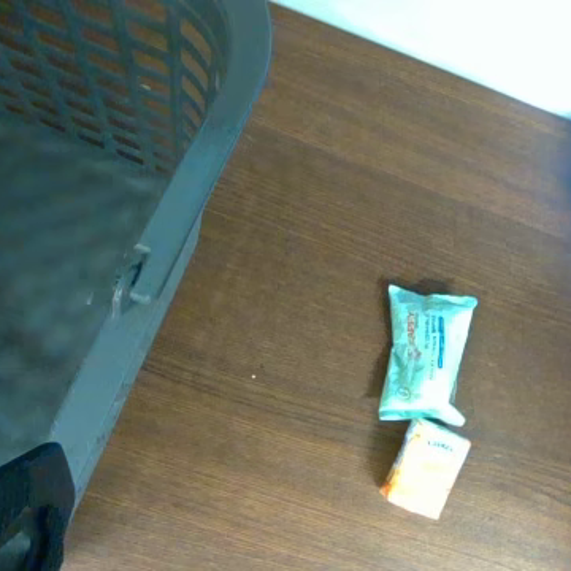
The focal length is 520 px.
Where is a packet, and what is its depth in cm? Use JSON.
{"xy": [432, 318], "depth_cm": 49.1}
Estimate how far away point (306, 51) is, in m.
0.559
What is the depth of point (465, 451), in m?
0.463
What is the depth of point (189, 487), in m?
0.445
